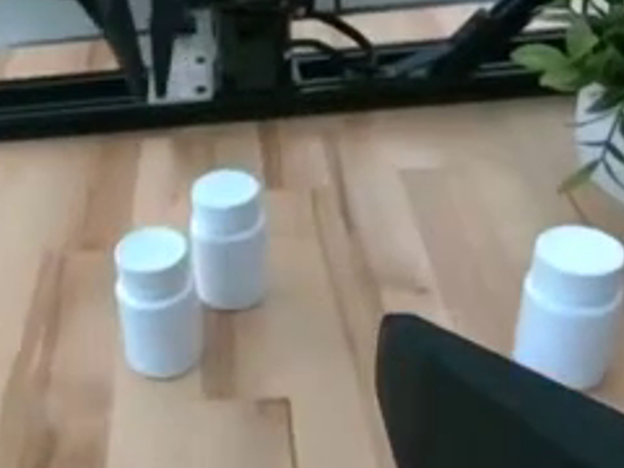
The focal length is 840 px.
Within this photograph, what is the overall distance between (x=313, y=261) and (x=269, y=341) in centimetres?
7.1

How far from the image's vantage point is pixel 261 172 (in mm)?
586

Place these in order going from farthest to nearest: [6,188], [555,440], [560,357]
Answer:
1. [6,188]
2. [560,357]
3. [555,440]

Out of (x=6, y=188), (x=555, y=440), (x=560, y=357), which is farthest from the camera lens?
(x=6, y=188)

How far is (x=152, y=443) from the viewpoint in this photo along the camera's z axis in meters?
0.40

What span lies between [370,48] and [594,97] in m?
0.19

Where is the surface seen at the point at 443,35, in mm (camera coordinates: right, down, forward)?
(104, -166, 740)

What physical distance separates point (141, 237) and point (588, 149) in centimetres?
28.7

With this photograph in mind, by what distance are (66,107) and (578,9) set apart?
35.4 cm

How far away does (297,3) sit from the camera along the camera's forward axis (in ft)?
2.02

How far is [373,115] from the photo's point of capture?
64.3cm

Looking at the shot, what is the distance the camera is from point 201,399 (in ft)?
1.39

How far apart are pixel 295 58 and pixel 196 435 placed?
0.35 meters

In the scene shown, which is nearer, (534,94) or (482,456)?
(482,456)

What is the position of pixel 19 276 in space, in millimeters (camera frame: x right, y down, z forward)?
(-178, 27, 493)

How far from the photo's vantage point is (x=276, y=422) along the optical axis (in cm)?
41.3

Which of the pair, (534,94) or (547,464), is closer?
(547,464)

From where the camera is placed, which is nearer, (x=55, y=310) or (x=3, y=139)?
(x=55, y=310)

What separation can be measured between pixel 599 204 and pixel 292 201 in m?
0.18

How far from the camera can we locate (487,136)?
2.035 feet

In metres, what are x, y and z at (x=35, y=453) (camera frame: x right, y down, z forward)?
(-0.133, 0.107, 0.391)

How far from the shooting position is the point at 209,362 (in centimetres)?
44.3

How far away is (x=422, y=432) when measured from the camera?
0.10 m
